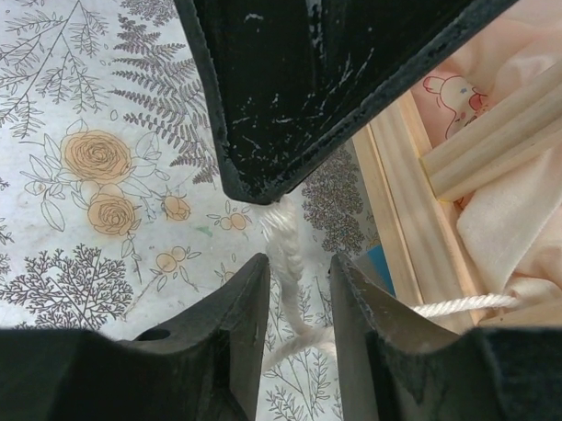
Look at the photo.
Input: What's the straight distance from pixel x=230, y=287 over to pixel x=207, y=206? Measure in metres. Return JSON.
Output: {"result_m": 0.175}
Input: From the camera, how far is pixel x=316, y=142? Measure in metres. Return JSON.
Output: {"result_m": 0.078}
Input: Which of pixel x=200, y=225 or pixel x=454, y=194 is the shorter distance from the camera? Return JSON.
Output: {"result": "pixel x=454, y=194"}
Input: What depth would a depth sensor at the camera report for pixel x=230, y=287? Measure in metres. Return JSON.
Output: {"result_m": 0.107}
